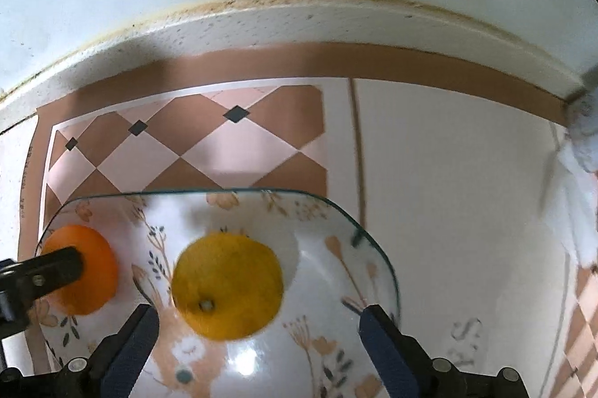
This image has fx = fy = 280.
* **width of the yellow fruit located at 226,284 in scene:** 5.2 cm
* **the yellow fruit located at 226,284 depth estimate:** 11.3 cm
